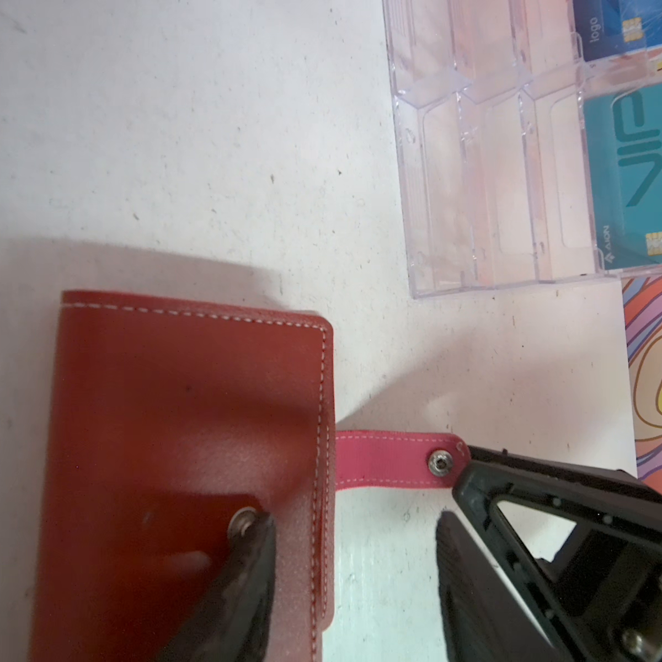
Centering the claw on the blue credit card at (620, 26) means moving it 139 millimetres right and 132 millimetres up.
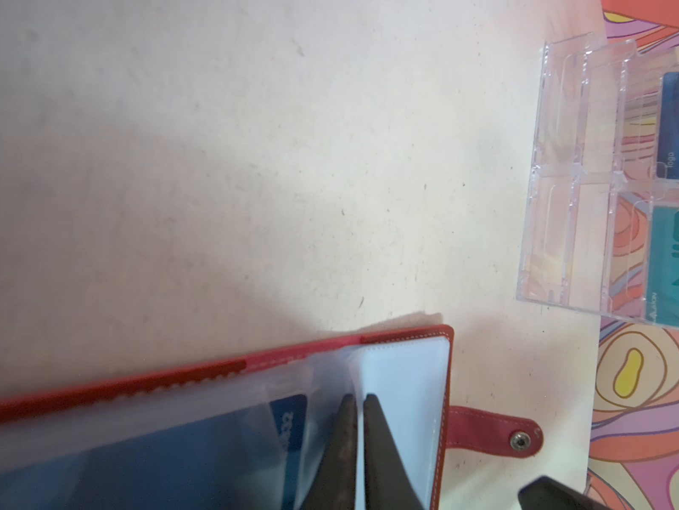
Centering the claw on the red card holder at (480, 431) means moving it 63 millimetres right and 57 millimetres down.
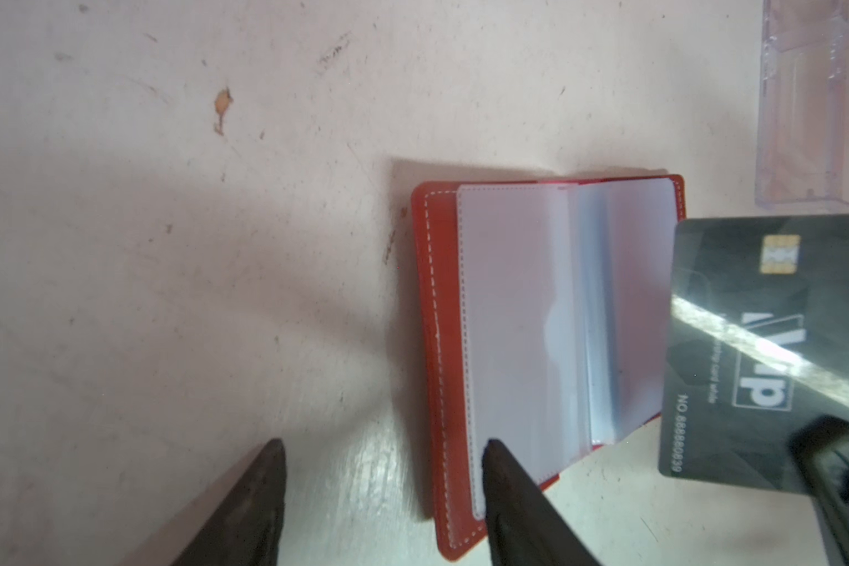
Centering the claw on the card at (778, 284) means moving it 128 millimetres right and 25 millimetres up.
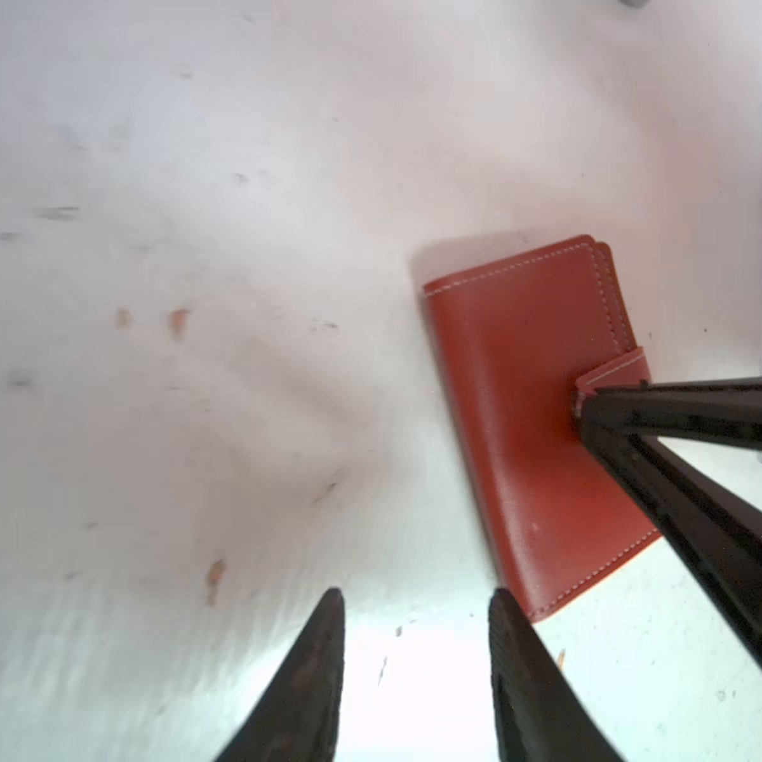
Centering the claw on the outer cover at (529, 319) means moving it 39 millimetres right and 39 millimetres up.
